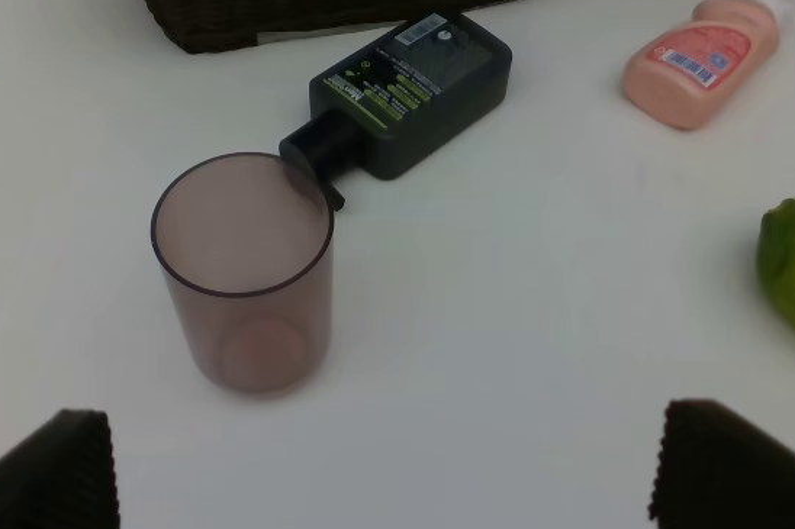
The direction from the green oval fruit at pixel [791, 264] to the dark green-black bottle in the image: down or up?
A: down
B: up
B
Choose right or left: which side of the dark green-black bottle is the green oval fruit at pixel [791, 264] on in the image?
A: left
B: right
B
Suppose the fingers open to 0.03 m. Is the dark green-black bottle too wide to slip between them?
A: Yes
B: No
A
